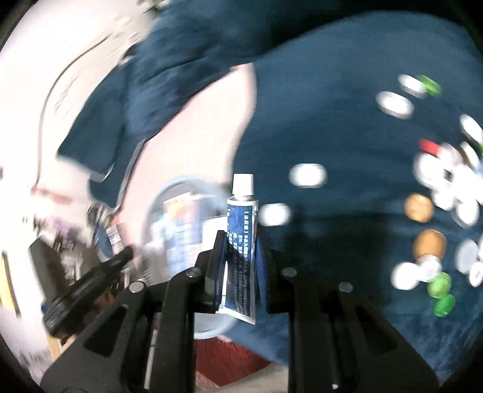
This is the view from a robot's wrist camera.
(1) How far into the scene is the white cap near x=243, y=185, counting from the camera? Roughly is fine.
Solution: 11 centimetres.
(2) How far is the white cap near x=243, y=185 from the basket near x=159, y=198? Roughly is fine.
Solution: 25 centimetres.
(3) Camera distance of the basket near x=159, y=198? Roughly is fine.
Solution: 32 centimetres.
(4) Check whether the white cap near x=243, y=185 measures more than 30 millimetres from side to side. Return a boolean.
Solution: False
